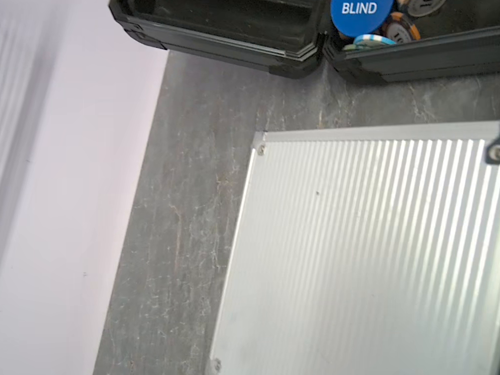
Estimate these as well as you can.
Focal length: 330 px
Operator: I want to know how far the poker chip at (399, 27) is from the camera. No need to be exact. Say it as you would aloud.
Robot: twenty-five centimetres
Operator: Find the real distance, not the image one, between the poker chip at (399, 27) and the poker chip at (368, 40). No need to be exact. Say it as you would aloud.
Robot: two centimetres
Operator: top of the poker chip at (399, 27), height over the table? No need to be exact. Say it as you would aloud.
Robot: five centimetres
